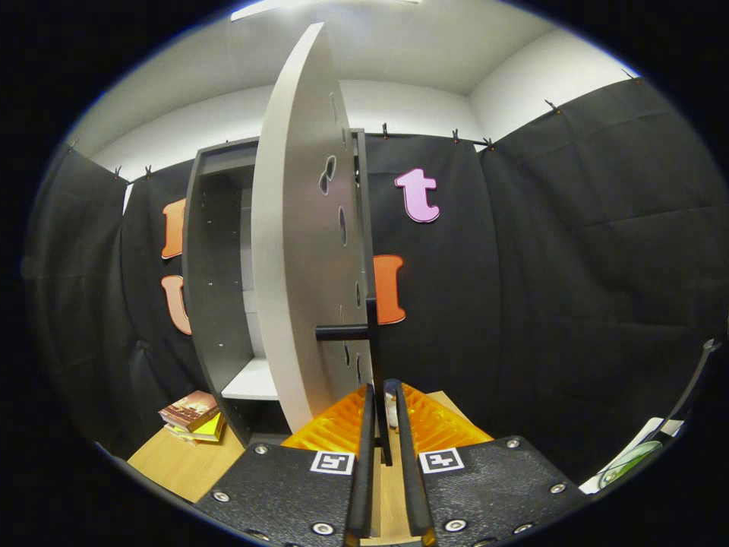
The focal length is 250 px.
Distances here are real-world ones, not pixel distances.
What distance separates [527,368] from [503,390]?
177 millimetres

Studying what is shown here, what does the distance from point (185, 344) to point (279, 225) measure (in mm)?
987

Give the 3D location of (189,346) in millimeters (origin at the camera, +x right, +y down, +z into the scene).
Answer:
(-692, 313, 753)

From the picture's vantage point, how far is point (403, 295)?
827mm

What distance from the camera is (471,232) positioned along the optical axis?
0.849 m

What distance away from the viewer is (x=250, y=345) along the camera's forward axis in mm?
640

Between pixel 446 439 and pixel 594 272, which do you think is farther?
pixel 594 272

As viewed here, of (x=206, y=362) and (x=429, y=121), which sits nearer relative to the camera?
(x=206, y=362)

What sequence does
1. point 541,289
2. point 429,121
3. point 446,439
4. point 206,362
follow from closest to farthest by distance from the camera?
point 446,439, point 206,362, point 541,289, point 429,121

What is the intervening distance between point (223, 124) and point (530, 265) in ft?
5.246

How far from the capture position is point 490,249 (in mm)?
848

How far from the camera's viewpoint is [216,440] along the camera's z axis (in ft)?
1.588

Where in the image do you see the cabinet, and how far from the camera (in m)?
[214,251], 0.494 m

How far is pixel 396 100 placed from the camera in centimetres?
102.1

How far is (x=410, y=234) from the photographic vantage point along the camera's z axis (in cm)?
83.7

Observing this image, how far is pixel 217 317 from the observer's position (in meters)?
0.485

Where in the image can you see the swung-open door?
(294,243)

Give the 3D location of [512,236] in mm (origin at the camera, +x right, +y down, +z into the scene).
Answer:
(557, -167, 814)

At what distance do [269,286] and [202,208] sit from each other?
46.7cm
